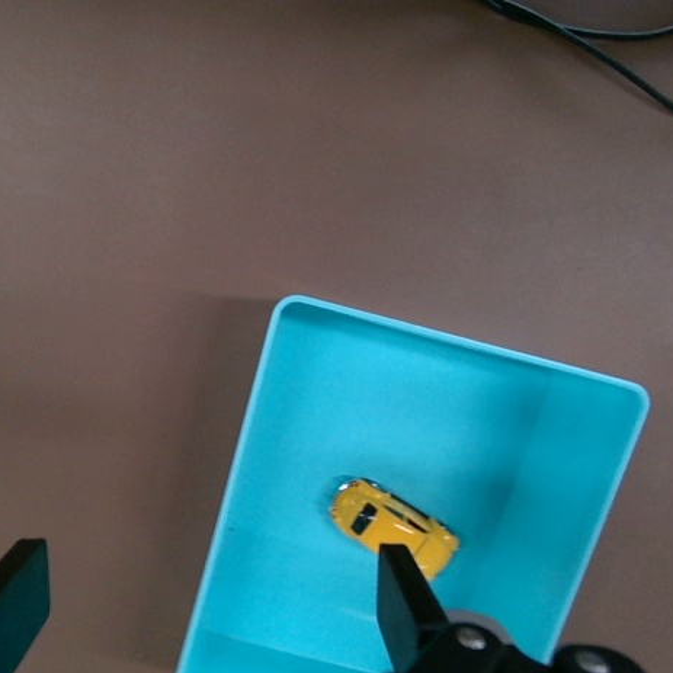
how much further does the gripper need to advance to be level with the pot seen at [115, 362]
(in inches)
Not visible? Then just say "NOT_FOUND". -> NOT_FOUND
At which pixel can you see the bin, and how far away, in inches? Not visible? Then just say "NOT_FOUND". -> [265, 478], 18.5 inches
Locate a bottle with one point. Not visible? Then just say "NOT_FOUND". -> NOT_FOUND
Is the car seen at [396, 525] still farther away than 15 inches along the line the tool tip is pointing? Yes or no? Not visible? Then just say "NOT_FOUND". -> No.
